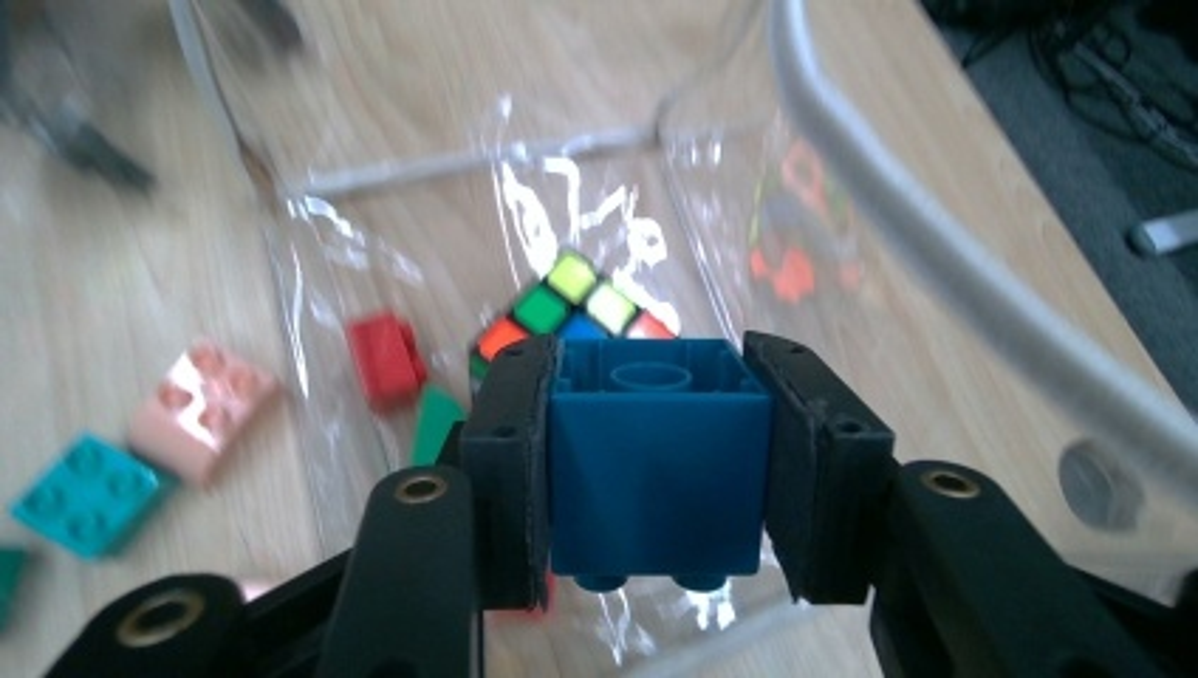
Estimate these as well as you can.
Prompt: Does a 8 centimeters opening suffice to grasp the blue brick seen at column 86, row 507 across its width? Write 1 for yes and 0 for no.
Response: 1

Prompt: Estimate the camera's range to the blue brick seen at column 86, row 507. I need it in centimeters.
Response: 20.3

